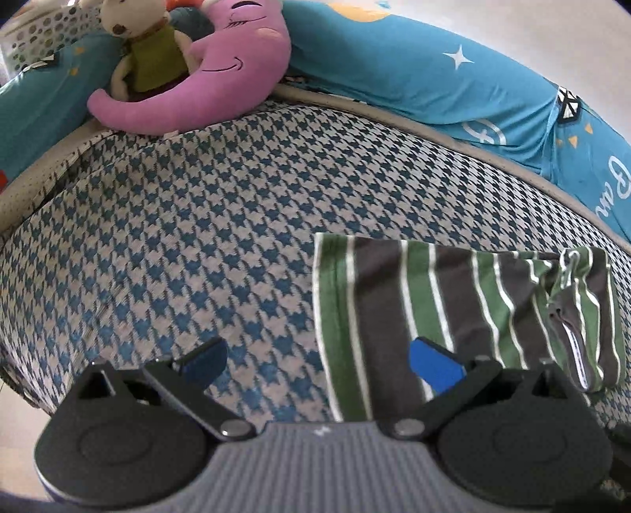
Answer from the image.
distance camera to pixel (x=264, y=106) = 38.6 cm
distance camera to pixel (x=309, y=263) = 24.4 cm
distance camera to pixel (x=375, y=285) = 23.1 cm
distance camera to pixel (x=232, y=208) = 27.2 cm
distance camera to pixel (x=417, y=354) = 12.1 cm
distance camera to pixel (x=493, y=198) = 32.9 cm
